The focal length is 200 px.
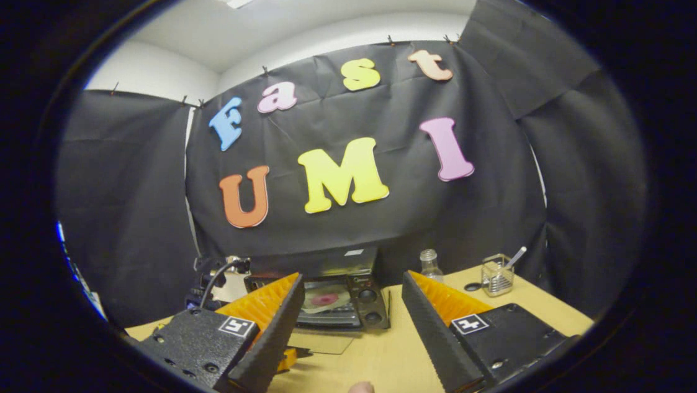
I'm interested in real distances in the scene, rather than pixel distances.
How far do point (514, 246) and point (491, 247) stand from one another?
0.135 m

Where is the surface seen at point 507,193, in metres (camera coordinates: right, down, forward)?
(0.684, -0.017, 0.664)

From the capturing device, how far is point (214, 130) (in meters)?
0.903

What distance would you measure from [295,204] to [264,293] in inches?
29.85

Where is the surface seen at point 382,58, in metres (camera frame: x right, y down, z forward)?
(0.182, -0.852, 0.839)

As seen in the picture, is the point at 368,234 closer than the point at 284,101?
Yes

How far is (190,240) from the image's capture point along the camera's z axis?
0.781 meters

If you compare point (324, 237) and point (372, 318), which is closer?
point (372, 318)

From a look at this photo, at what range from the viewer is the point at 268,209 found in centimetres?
85.3

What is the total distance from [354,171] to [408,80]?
58.8cm

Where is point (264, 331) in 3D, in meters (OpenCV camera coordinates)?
(-0.038, 0.069, 0.065)

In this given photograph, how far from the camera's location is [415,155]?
0.765 meters

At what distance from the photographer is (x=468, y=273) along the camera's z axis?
596 millimetres

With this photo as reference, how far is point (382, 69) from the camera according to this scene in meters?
0.831

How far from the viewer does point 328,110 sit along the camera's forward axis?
862 millimetres

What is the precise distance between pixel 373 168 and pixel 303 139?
1.175ft

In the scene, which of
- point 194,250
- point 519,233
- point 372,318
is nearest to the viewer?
point 372,318

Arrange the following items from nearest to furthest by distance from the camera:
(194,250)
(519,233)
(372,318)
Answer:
(372,318) < (519,233) < (194,250)

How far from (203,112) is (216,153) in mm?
399

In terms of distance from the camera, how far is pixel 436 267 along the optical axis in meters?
0.430

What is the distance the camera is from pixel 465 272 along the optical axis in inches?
24.01

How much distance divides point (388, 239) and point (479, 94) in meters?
0.912

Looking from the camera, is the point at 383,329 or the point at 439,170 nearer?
the point at 383,329
